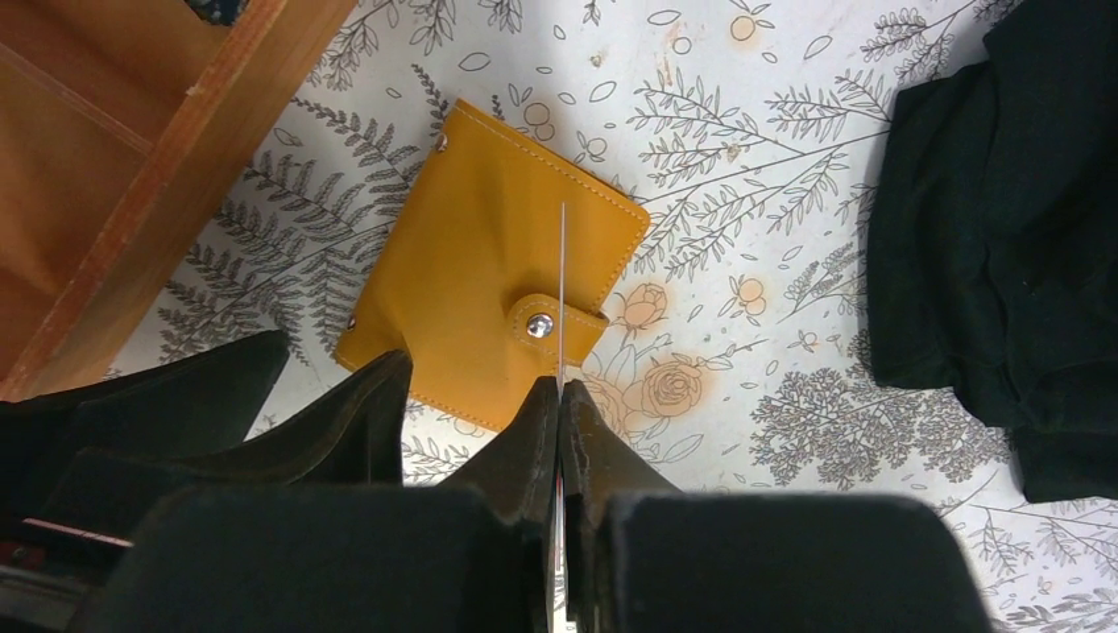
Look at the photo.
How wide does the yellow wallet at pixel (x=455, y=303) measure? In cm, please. 8.4 centimetres.
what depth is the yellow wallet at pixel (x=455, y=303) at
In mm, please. 205 millimetres.
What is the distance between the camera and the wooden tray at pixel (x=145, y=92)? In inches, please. 7.0 inches.
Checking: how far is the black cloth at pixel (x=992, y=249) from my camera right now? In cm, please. 21.3 centimetres.
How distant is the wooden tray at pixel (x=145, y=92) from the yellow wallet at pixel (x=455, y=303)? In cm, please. 11.7 centimetres.
